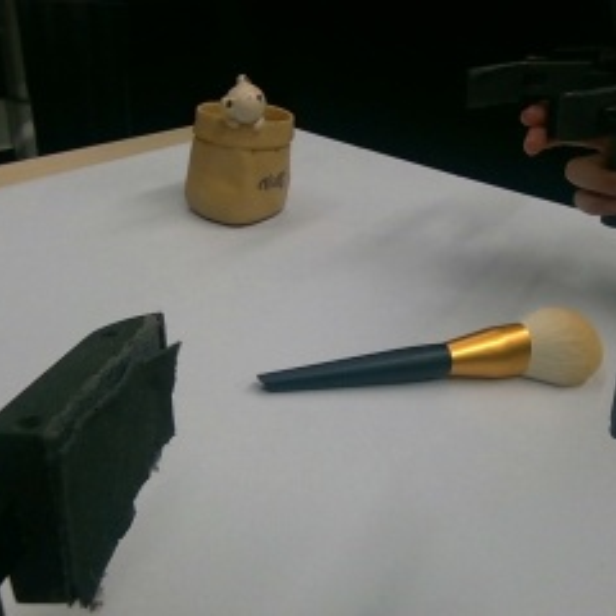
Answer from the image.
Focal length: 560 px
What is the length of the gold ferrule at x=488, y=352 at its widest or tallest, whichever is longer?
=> I'd say 4.4 cm.
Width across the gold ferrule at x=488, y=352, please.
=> I'd say 2.5 cm.
